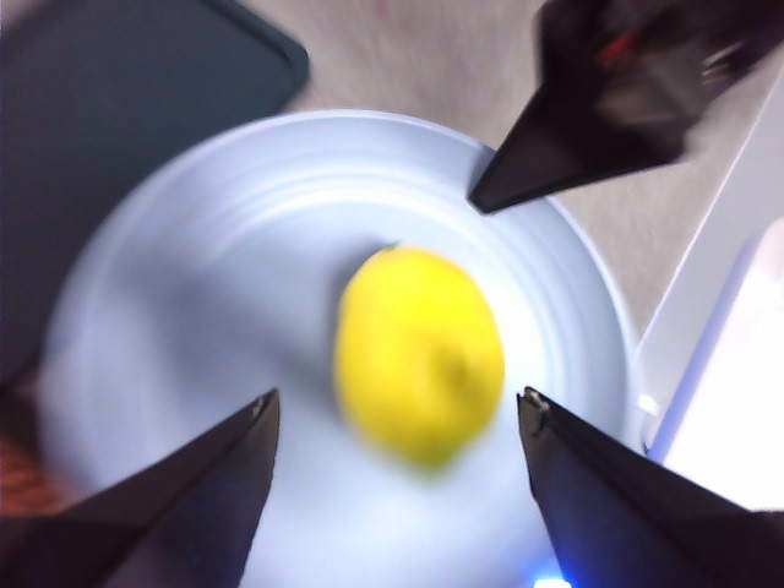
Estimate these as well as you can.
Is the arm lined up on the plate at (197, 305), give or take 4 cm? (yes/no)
No

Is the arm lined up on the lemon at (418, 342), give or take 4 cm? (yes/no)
Yes

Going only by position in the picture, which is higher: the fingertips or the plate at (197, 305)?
The plate at (197, 305)

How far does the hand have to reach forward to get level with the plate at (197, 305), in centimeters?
~9.0 cm

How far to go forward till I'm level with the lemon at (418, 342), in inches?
~2.8 in

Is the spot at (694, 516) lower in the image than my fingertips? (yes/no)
Yes

